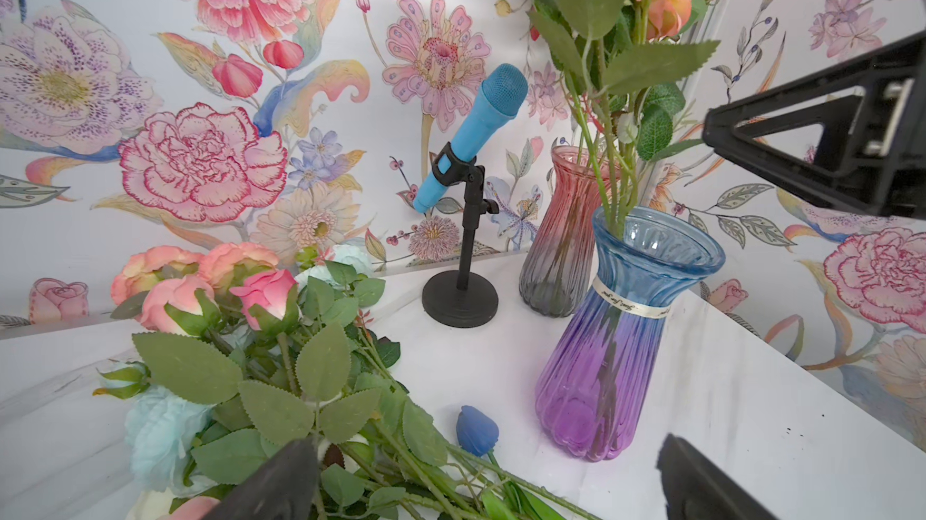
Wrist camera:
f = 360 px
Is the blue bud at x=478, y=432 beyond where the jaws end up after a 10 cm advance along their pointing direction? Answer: yes
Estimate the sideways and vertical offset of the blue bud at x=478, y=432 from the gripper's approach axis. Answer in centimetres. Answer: left 1.0 cm / down 18.9 cm
